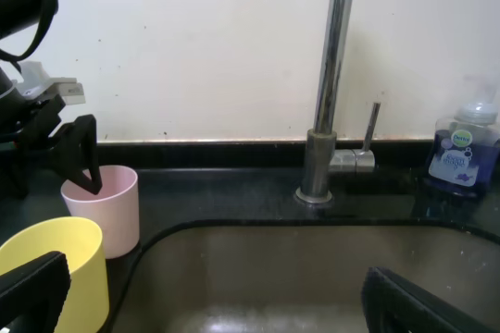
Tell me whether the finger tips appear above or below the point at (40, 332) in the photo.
above

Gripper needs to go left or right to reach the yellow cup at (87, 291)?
left

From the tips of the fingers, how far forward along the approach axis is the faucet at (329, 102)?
roughly 31.2cm

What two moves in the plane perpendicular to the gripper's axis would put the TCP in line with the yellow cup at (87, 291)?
9.7cm left and 11.4cm down

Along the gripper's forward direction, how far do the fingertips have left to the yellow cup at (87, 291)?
roughly 8.0cm

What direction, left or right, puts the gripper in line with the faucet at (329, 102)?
right

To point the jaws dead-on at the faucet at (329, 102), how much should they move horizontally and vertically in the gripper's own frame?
14.0cm right and 3.4cm down

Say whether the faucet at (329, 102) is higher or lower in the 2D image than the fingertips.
higher

